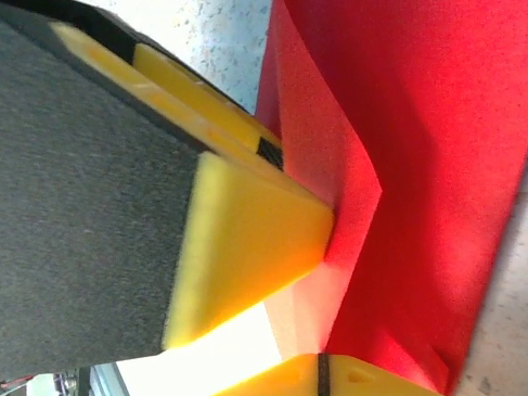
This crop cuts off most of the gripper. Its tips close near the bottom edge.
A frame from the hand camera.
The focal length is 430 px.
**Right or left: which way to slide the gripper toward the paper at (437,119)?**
Right

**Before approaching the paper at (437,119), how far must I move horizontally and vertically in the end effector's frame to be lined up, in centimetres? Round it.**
Right 2 centimetres; up 5 centimetres

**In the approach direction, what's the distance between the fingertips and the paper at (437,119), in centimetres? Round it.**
About 2 centimetres

